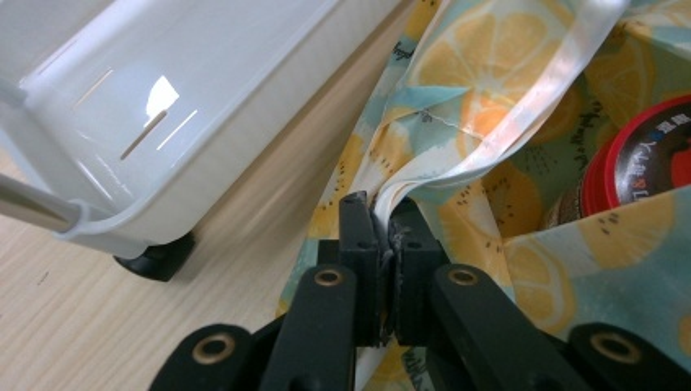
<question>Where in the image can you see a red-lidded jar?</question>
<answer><642, 166></answer>
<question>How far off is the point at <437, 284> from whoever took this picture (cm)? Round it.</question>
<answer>about 7 cm</answer>
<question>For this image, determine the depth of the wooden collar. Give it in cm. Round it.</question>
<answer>not in frame</answer>
